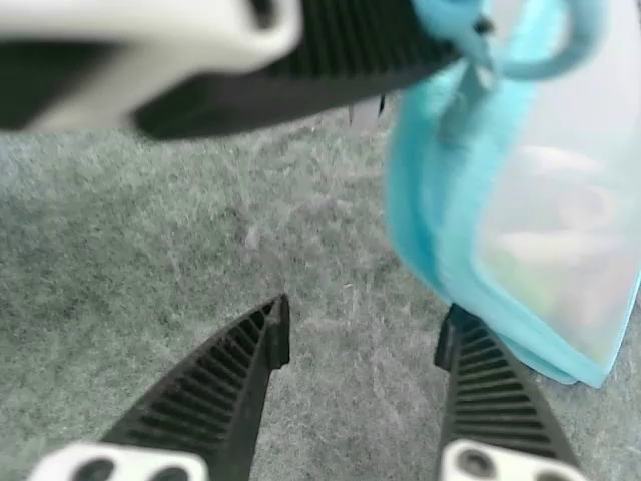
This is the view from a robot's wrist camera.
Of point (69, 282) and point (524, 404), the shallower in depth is point (524, 404).
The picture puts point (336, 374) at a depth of 8.1 in.
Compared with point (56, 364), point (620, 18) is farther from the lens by 4.3 in.
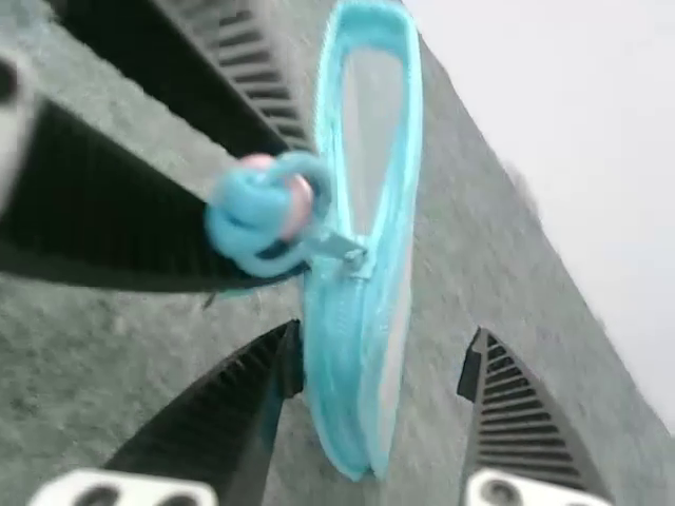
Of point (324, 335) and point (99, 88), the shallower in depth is point (324, 335).
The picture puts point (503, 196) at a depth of 17.7 in.
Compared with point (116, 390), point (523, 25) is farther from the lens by 8.8 in.
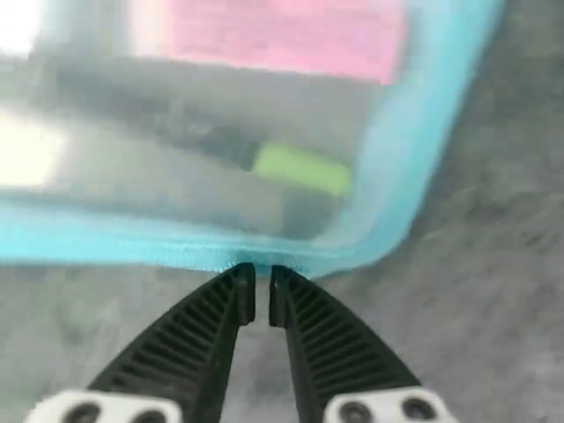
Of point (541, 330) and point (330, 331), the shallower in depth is point (330, 331).
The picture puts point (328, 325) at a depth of 3.9 in.
